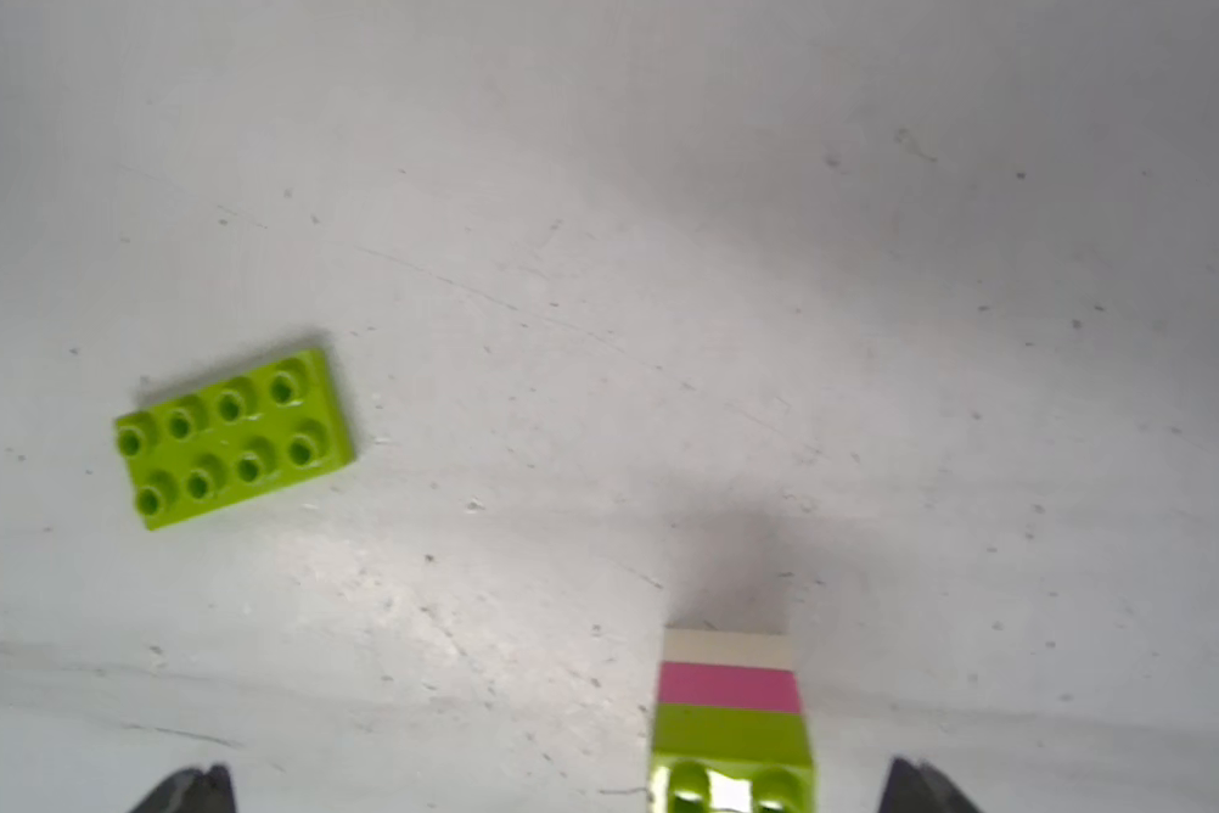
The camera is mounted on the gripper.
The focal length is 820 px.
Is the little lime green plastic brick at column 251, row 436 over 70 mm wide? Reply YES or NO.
NO

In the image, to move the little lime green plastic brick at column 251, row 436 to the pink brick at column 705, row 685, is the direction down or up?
down

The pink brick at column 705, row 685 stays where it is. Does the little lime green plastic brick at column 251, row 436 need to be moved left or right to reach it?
right

